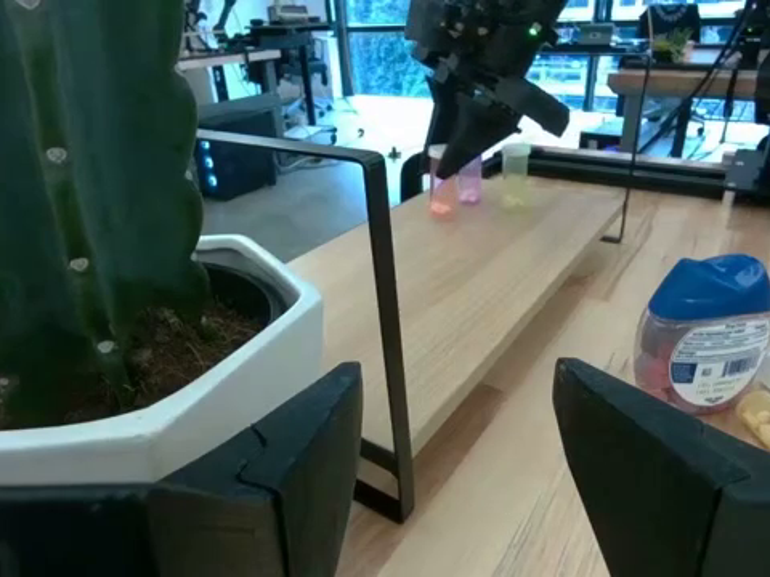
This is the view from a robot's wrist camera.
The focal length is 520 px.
Suppose the image is cut down the middle and the two halves trade places. Would the ribbed cactus then sit in the right-hand half?
yes
With x growing to the right, is centre_x minus the ribbed cactus's x greater than zero?
yes
Suppose a sheet of paper hides the photo's right half. Would most of the white pot at (132,447) be hidden?
no
